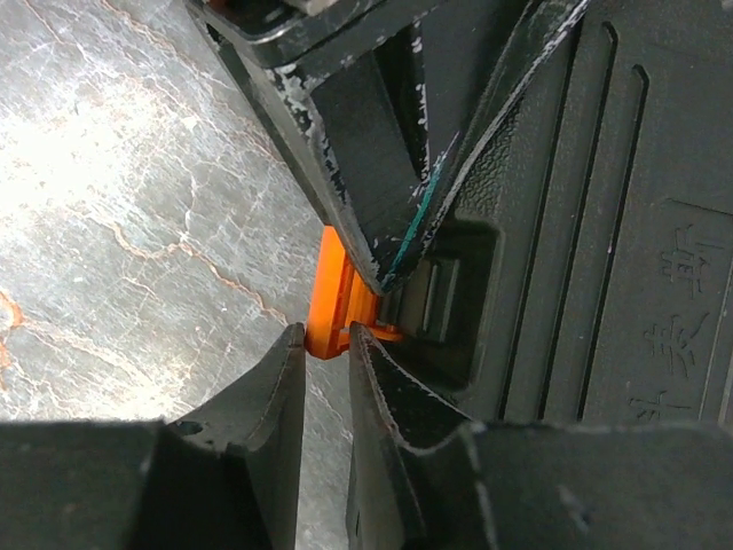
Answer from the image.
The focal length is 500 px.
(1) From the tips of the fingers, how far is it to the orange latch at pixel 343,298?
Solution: 0.5 inches
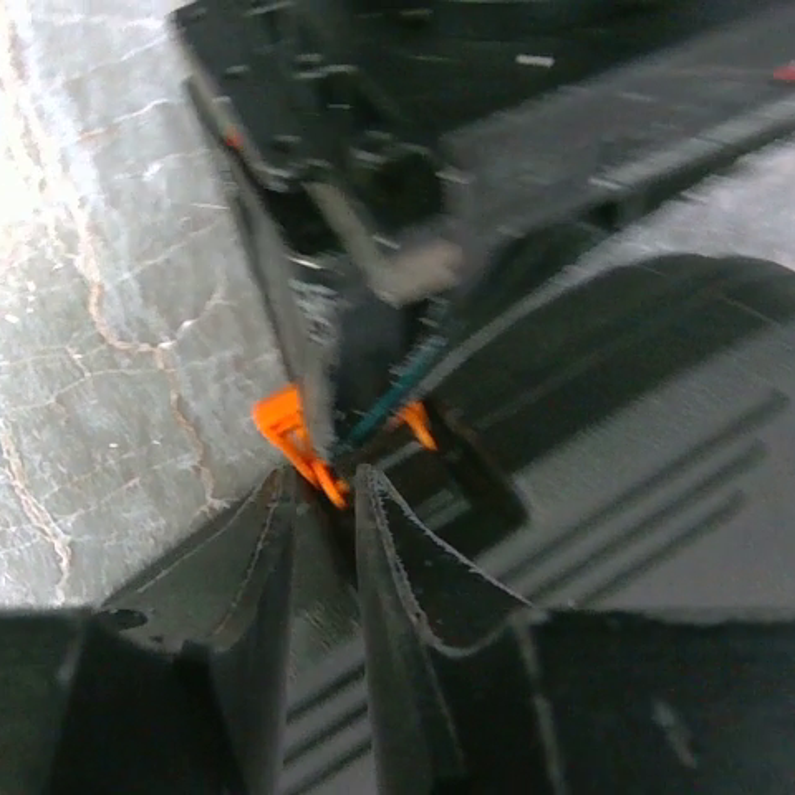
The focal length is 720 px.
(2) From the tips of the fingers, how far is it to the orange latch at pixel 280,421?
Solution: 1.9 inches
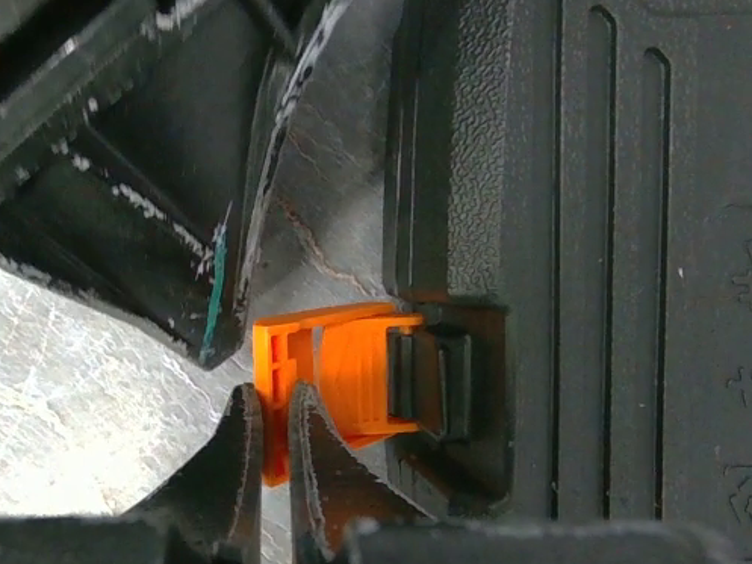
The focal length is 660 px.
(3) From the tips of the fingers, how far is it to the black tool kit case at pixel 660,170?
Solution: 3.7 inches
